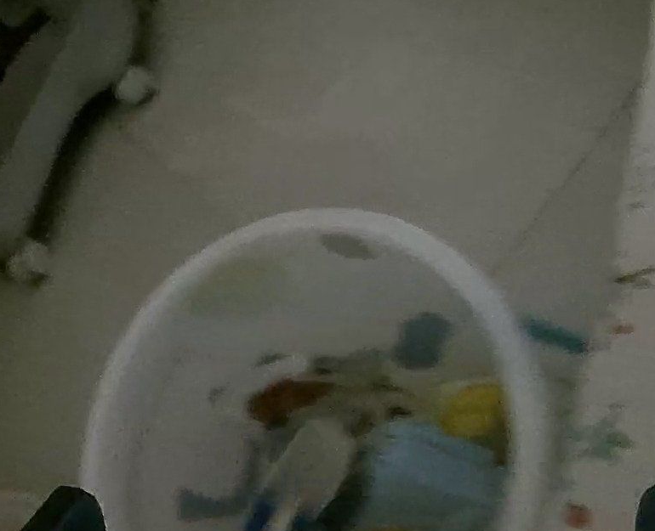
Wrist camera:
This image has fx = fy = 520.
Range to the surface at (145, 526) in centimetres?
26.6
Range to the surface at (576, 451) in centimetres?
14.7
Range to the surface at (124, 512) in centimetres?
25.9
Range to the surface at (604, 356) in centimetres?
15.4
Range to the surface at (65, 518) in centimetres?
7.9
